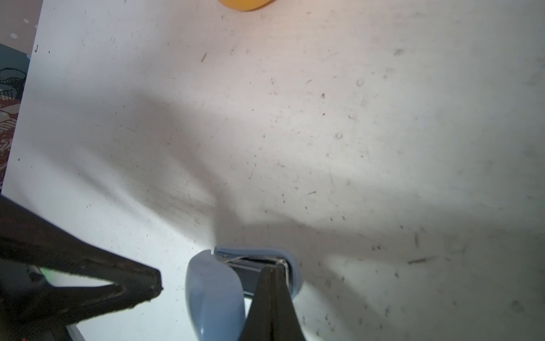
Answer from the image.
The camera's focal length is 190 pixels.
As far as I can tell, the spot at <457, 186> is 0.08 m from the camera.
The spot at <483, 330> sits 0.08 m from the camera.
The spot at <215, 87> is at a depth of 0.14 m.
